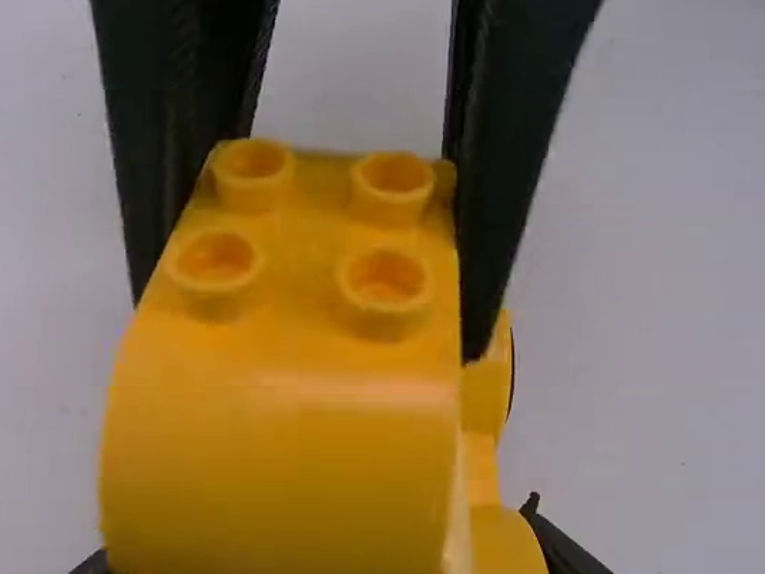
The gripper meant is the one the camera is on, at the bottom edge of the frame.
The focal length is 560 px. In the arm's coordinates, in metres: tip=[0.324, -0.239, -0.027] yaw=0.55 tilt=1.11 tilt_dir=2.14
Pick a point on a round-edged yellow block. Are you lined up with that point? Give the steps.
Round-edged yellow block: pixel (279, 470)
Where the gripper would land if it went straight down: (335, 547)
Error right in the picture ≈ -0.003 m
Error up in the picture ≈ -0.009 m (as if seen from straight overhead; perspective puts the point's pixel above the landing spot)
Picture right, in the arm's axes = (cos(yaw), sin(yaw)) = (cos(0.55), sin(0.55)) = (0.853, 0.523)
Picture up, in the arm's axes = (-sin(yaw), cos(yaw)) = (-0.523, 0.853)
Move = error right × picture right + error up × picture up = -0.003 × (0.853, 0.523) + (-0.009) × (-0.523, 0.853) = (0.002, -0.009) m
Target = tip + move = (0.324, -0.239) + (0.002, -0.009) = (0.326, -0.248) m
Distance to move = √(0.002² + (-0.009)²) = 0.009 m
Lined up (within 0.02 m)? 0.009 < 0.02, so yes
